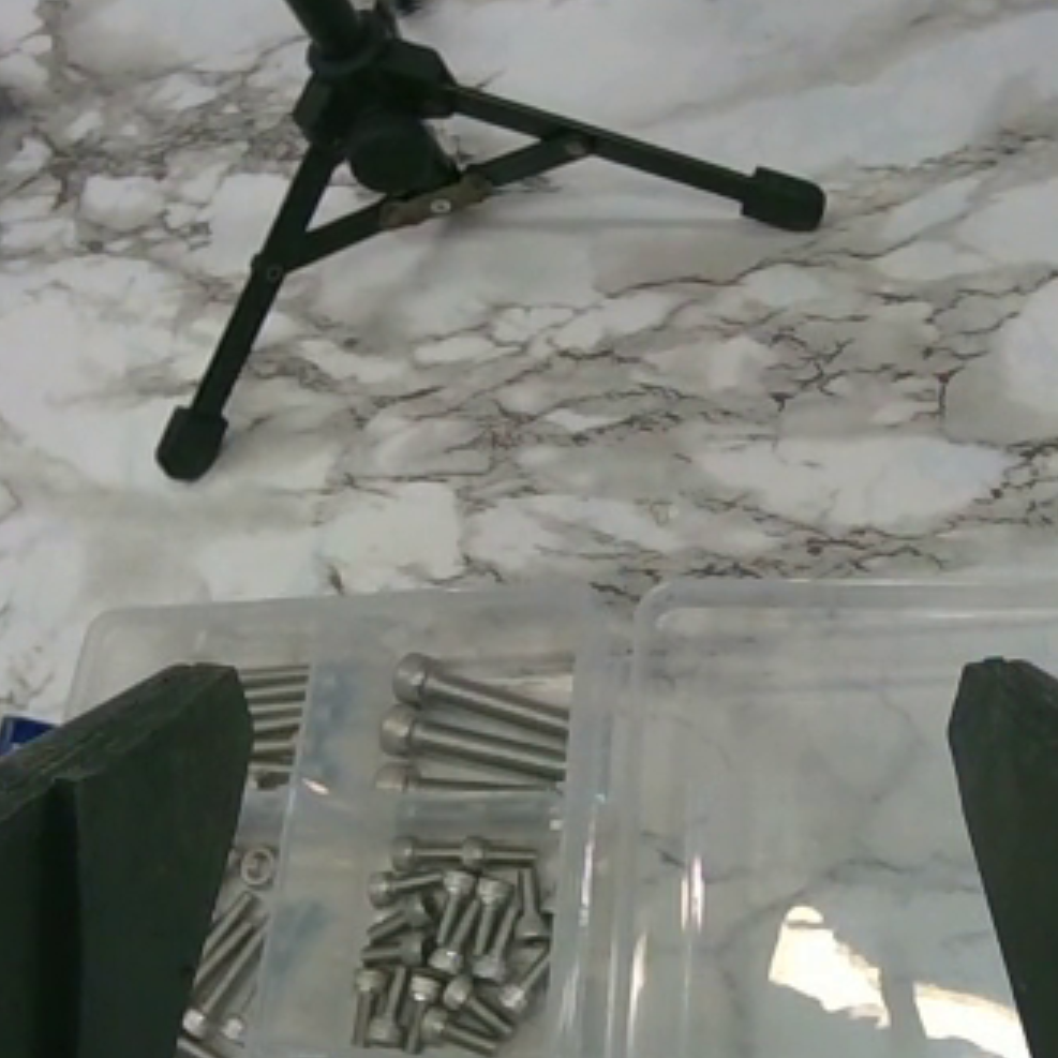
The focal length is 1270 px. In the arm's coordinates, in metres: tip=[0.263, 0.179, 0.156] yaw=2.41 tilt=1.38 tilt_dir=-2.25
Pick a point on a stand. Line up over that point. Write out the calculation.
Stand: pixel (371, 98)
Going straight down, the gripper lands at: (812, 930)
Error right in the picture ≈ -0.091 m
Error up in the picture ≈ 0.212 m
Picture right, in the arm's axes = (cos(yaw), sin(yaw)) = (cos(2.41), sin(2.41)) = (-0.744, 0.668)
Picture up, in the arm's axes = (-sin(yaw), cos(yaw)) = (-0.668, -0.744)
Move = error right × picture right + error up × picture up = -0.091 × (-0.744, 0.668) + 0.212 × (-0.668, -0.744) = (-0.074, -0.219) m
Goal = tip + move = (0.263, 0.179) + (-0.074, -0.219) = (0.189, -0.040) m
Distance to move = √((-0.074)² + (-0.219)²) = 0.231 m
Lined up to begin with (within 0.02 m)? 0.231 ≥ 0.02, so no
